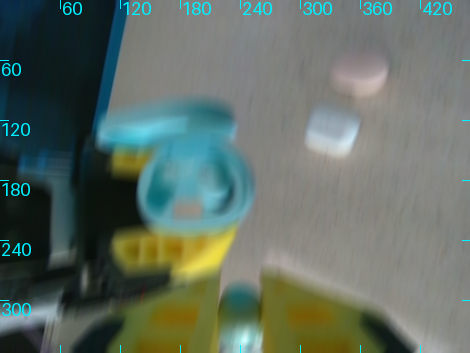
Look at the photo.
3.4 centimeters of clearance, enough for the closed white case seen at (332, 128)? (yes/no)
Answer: no
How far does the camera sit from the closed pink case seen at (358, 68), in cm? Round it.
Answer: The camera's distance to the closed pink case seen at (358, 68) comes out to 29 centimeters.
